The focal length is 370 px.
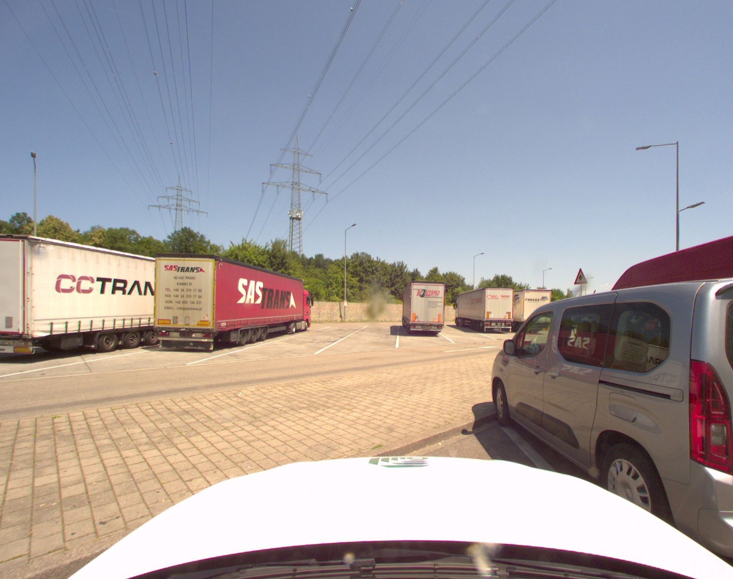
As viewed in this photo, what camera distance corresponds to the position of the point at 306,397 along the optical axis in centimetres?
636

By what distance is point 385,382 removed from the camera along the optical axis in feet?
25.4

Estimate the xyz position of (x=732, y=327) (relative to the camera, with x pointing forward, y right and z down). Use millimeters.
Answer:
(2215, 2406, 242)

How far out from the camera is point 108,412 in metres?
5.48

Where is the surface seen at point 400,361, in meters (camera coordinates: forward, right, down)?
(12.22, 1.20, 2.42)

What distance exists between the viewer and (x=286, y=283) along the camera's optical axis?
81.6 ft

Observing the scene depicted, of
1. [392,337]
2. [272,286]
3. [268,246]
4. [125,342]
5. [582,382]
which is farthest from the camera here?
[268,246]

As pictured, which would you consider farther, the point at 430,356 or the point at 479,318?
the point at 479,318

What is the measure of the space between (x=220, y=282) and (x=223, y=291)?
1.33 ft

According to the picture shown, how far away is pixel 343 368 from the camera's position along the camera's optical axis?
10607 millimetres

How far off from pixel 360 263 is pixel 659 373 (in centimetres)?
5650

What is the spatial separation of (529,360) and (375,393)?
3.43m

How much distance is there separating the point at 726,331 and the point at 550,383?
1584 millimetres

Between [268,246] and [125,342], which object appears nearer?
[125,342]

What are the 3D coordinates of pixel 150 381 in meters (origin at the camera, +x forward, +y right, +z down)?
(9.04, -5.14, 2.20)

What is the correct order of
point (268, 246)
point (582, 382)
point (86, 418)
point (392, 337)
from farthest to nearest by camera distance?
point (268, 246) > point (392, 337) > point (86, 418) > point (582, 382)

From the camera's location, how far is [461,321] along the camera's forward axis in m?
42.7

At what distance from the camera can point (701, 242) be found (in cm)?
475

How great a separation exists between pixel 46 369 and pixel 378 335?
1826 cm

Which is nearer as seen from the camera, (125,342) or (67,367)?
(67,367)

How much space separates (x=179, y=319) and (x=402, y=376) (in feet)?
36.3

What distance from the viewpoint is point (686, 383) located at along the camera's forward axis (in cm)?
186

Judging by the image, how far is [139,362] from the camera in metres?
12.9
